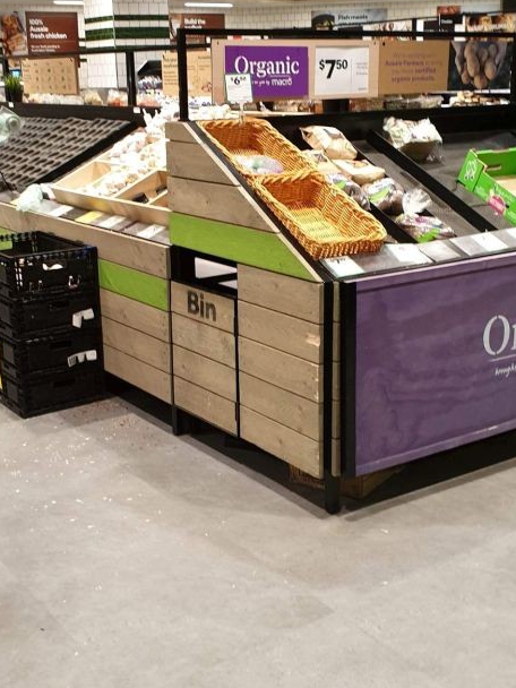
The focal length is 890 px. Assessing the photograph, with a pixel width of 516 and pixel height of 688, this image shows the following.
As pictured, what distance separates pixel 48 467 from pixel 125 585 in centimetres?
99

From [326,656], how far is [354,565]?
48 centimetres

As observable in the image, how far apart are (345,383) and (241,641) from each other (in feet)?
3.03

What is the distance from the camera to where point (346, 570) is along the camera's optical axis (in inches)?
110

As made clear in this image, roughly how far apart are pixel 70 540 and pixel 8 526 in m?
0.27

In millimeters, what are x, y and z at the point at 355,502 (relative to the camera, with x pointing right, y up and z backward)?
(351, -573, -3253)

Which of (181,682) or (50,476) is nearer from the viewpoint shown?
(181,682)

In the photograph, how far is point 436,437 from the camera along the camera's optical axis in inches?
129

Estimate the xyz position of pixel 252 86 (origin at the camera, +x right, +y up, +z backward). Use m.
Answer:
(-0.02, 1.02, -3.52)

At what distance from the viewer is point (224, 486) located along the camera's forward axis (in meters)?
3.39

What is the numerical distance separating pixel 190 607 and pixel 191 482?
84 centimetres

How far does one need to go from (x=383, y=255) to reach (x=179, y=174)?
93 centimetres

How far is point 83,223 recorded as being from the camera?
4.29 metres

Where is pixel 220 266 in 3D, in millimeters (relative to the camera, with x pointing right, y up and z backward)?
(-218, 443, -5073)

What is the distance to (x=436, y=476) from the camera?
3441 mm

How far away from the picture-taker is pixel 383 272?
3.00 m

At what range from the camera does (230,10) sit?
19299 millimetres

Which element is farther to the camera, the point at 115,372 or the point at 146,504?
the point at 115,372

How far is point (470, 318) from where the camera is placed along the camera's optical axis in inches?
128

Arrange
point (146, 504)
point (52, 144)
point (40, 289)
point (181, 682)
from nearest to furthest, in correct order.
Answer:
1. point (181, 682)
2. point (146, 504)
3. point (40, 289)
4. point (52, 144)

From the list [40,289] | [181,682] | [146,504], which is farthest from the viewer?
[40,289]

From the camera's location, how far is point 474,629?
8.23 feet

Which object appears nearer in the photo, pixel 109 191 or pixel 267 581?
pixel 267 581
